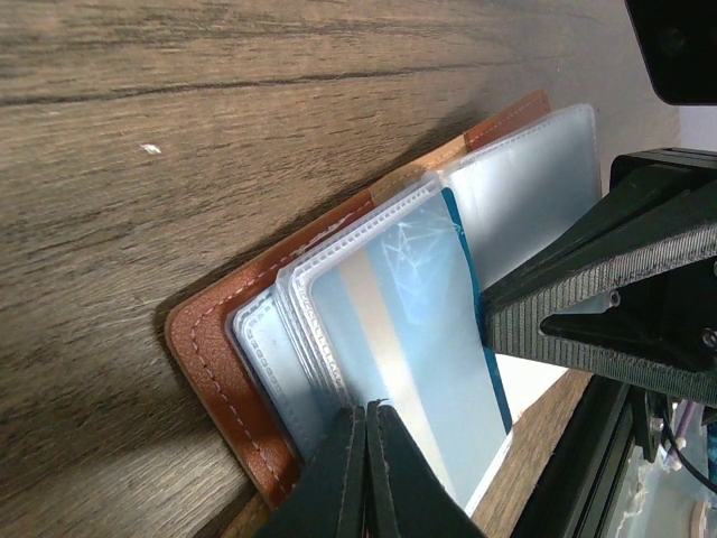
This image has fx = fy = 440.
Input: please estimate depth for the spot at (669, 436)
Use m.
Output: 0.359m
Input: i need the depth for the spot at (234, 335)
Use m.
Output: 0.080m
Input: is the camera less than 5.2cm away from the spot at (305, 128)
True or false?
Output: false
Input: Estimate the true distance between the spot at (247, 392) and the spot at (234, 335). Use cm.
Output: 1.1cm
